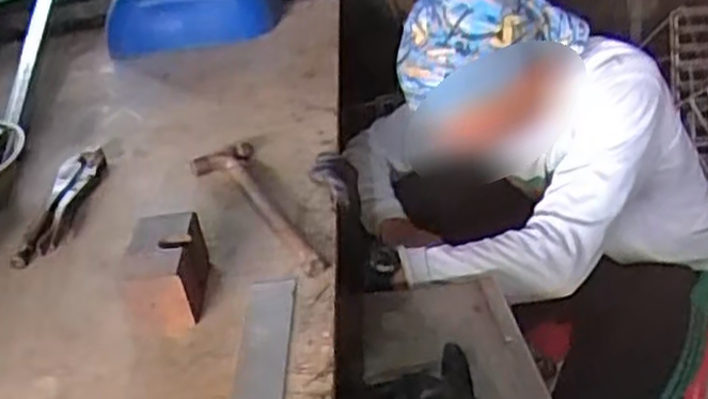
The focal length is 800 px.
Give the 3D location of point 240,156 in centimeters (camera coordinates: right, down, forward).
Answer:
(-14.1, -5.3, 98.9)

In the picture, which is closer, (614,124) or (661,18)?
(614,124)

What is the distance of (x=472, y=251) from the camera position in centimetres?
97.8

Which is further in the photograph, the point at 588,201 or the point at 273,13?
the point at 273,13

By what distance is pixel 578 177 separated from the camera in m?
1.02

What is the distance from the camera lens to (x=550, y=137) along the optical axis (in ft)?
3.61

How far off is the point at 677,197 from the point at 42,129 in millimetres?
960

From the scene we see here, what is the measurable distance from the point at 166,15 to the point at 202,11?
0.201 feet

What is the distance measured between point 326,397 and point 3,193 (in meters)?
0.54

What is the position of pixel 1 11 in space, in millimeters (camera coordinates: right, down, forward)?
(-653, -348, 1476)

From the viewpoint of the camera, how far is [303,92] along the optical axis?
113.6cm

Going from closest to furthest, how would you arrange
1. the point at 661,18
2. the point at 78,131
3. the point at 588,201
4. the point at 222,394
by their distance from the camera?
the point at 222,394
the point at 588,201
the point at 78,131
the point at 661,18

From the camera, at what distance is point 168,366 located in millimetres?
716

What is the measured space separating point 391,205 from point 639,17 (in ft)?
2.62

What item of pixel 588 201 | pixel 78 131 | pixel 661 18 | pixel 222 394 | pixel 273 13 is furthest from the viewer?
pixel 661 18

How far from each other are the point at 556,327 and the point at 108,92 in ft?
2.91

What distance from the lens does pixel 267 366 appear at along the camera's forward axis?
2.282 feet

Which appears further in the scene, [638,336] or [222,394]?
[638,336]

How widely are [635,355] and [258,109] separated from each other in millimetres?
649

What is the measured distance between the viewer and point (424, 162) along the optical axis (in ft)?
4.49

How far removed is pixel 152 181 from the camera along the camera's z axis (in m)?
1.00

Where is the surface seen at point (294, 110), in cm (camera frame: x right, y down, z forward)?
(-8.2, -12.1, 108.6)

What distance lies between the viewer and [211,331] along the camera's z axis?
2.426 ft
